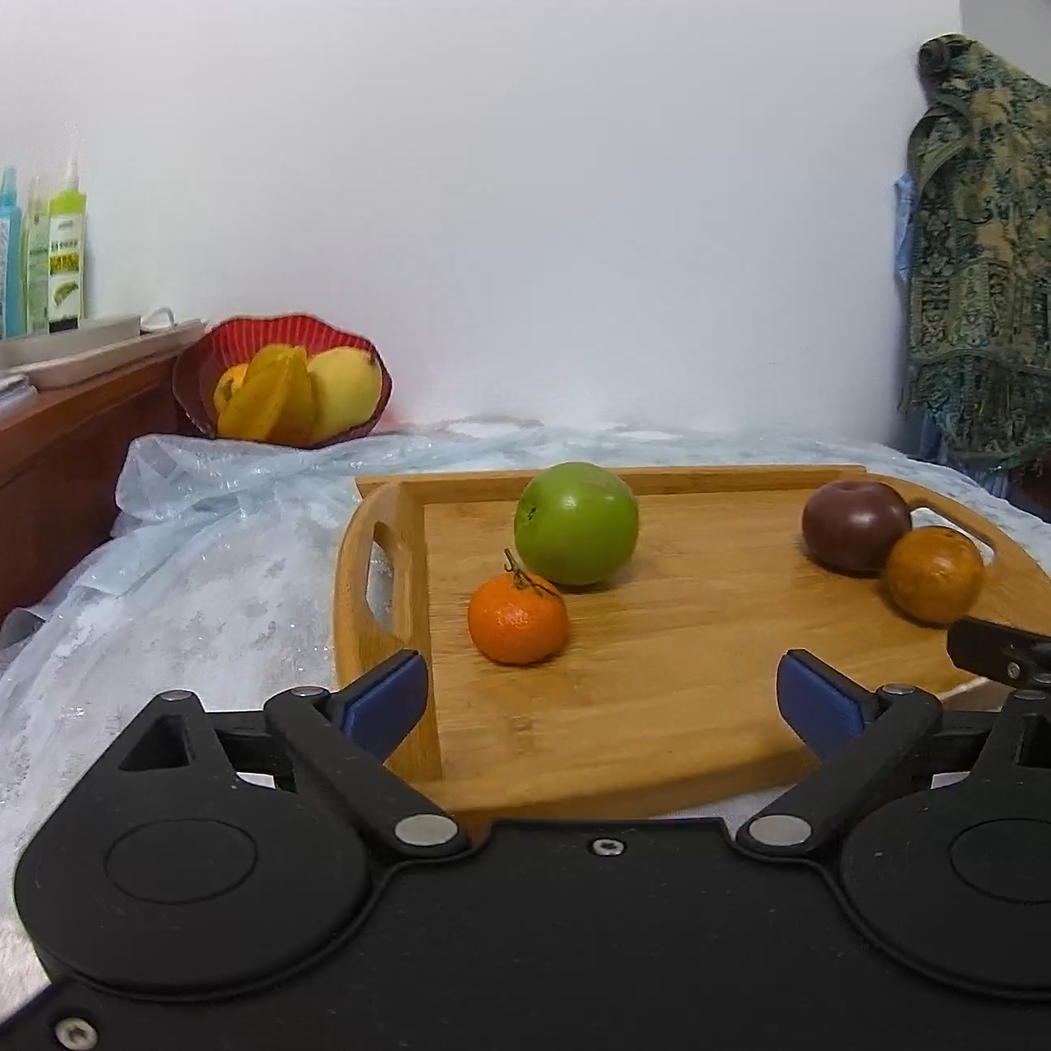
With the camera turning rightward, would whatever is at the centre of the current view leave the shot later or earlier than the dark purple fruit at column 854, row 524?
earlier
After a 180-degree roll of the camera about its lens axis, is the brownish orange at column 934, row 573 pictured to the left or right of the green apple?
left
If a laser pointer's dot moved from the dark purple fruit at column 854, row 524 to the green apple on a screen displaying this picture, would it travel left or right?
left
